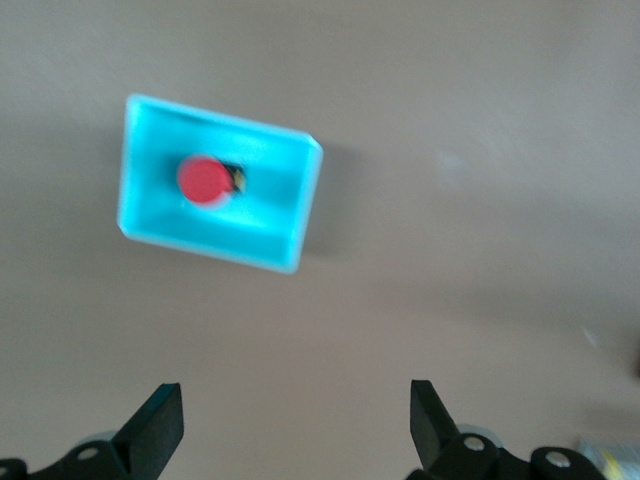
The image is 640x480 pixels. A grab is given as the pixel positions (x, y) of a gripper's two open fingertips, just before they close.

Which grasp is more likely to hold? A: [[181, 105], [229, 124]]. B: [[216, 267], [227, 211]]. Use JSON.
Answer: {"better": "B", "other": "too_narrow"}

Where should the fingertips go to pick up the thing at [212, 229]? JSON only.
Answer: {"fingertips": [[202, 263], [207, 209]]}

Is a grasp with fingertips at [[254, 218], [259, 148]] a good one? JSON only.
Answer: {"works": false, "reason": "slips"}

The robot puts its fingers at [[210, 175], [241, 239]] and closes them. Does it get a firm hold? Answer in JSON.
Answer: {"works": false, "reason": "finger_hits_object"}

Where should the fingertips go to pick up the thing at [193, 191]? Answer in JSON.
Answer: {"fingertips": [[199, 143], [229, 211]]}

